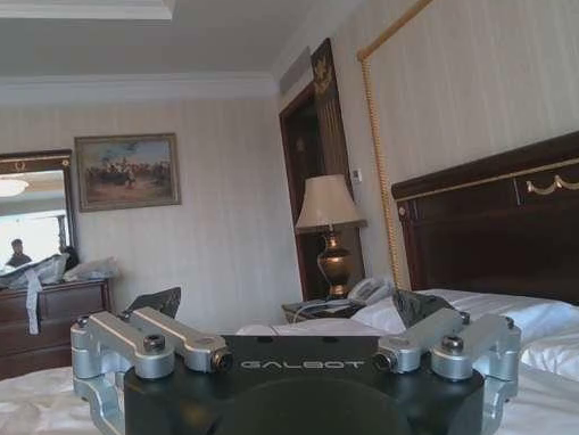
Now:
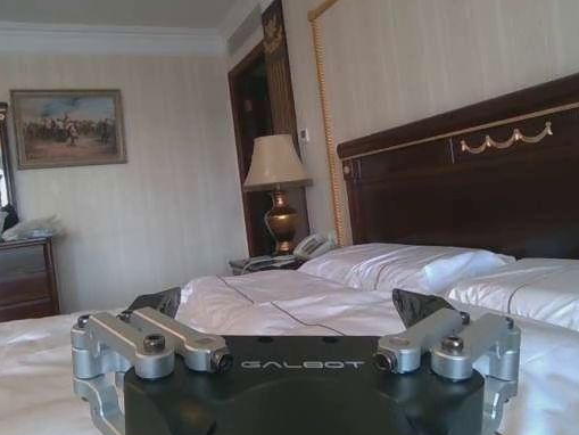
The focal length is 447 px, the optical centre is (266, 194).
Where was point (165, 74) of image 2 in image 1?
[218, 117]
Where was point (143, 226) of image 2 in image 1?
[197, 266]
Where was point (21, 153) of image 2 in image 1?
[82, 196]
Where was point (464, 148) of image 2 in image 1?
[531, 189]
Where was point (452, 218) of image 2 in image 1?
[520, 264]
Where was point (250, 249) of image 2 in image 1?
[304, 293]
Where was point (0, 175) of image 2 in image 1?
[65, 217]
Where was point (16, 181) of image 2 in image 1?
[78, 224]
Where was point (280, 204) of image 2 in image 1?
[333, 246]
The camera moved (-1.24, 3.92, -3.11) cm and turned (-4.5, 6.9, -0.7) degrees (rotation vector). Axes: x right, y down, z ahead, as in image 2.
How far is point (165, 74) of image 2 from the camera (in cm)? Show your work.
In image 1: (218, 117)
Lens distortion: small
With the camera's turn undone = (218, 117) rotated by (4.5, -6.9, 0.7) degrees = (162, 77)
Parallax in x = 162 − 165 = -3 px, too small to triangulate
Depth by eye ≈ 381.9 cm
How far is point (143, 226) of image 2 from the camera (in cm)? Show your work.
In image 1: (197, 266)
Lens distortion: small
With the camera's turn undone = (197, 266) rotated by (4.5, -6.9, 0.7) degrees = (141, 231)
Parallax in y = 231 − 226 = 5 px, too small to triangulate
Depth by eye ≈ 367.3 cm
